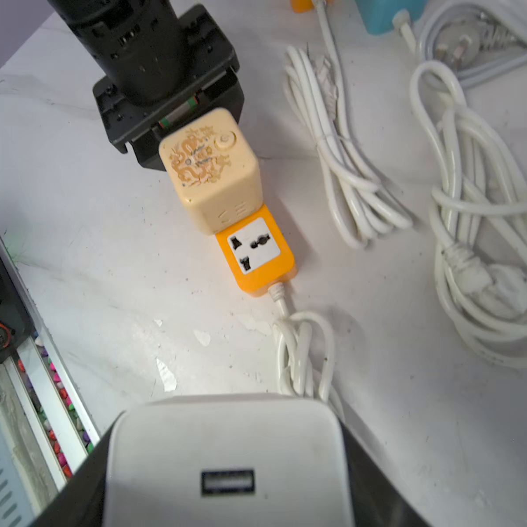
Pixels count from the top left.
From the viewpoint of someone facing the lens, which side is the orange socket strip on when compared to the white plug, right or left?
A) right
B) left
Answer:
A) right
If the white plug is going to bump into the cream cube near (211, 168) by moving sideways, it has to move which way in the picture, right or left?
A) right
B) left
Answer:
B) left
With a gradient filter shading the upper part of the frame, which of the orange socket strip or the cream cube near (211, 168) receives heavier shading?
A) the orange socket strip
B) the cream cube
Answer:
B) the cream cube
